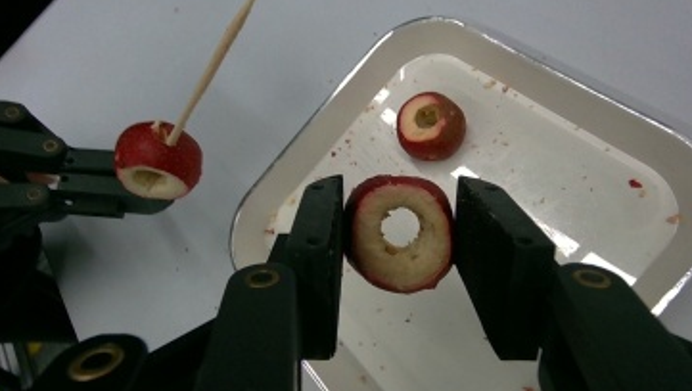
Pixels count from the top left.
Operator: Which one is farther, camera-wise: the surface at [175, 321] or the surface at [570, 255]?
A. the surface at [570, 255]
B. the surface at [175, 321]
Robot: B. the surface at [175, 321]
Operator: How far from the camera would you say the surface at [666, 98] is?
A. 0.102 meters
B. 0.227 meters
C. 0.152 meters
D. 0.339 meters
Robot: C. 0.152 meters
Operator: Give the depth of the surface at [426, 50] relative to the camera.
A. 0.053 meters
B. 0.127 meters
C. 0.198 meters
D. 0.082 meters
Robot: C. 0.198 meters
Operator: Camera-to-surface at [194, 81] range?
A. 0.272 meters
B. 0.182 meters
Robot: A. 0.272 meters
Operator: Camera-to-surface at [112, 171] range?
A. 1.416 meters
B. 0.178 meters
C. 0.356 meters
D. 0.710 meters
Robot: B. 0.178 meters
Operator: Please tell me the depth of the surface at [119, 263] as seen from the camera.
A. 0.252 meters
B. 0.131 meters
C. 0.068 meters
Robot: A. 0.252 meters
